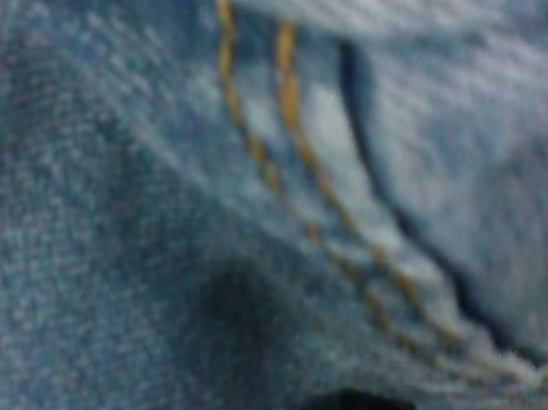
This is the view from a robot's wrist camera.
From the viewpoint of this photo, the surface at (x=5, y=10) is 10 cm away.
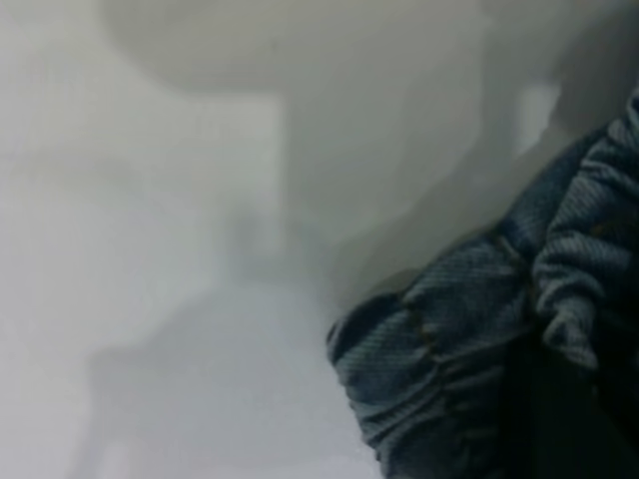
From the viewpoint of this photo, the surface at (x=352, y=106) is 12 cm away.
